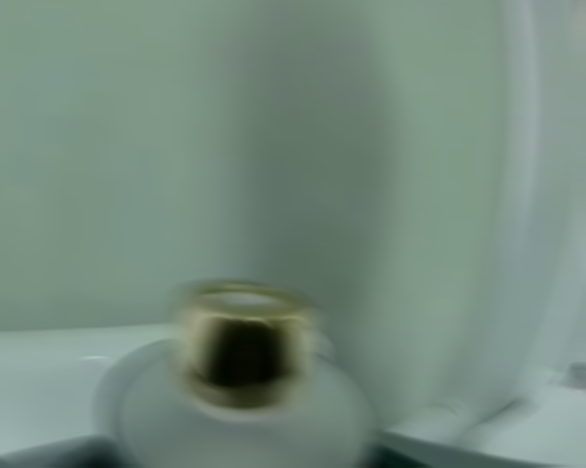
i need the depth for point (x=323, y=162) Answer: 0.350 meters
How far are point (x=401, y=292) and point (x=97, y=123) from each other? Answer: 0.482 meters
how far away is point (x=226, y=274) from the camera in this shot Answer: 0.297 meters
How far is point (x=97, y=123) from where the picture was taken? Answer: 0.212 meters
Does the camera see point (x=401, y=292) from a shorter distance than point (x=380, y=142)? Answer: no
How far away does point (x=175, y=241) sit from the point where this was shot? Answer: 0.262 meters
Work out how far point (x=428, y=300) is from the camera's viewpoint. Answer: 0.540 meters
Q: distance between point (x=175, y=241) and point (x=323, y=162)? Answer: 0.195 meters
